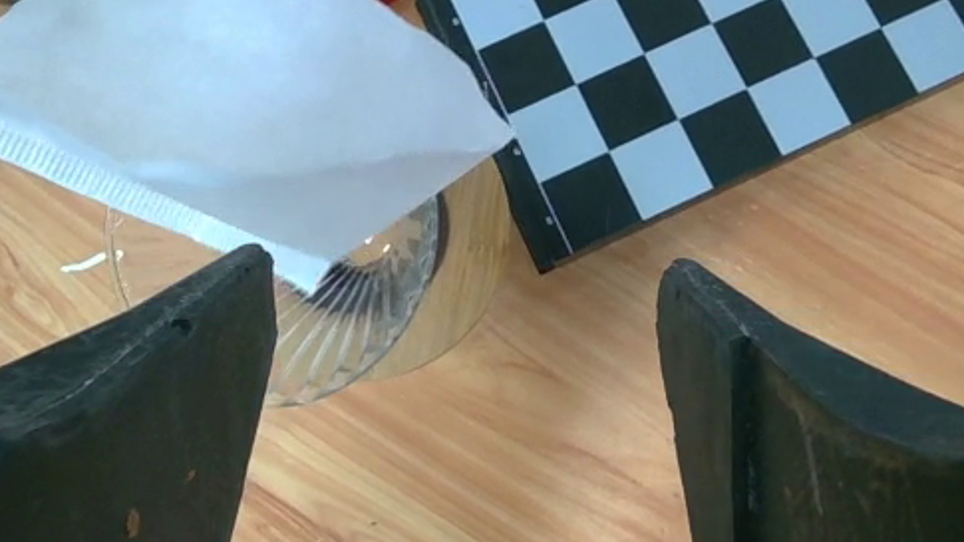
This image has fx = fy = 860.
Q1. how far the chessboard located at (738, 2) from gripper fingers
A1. About 0.301 m

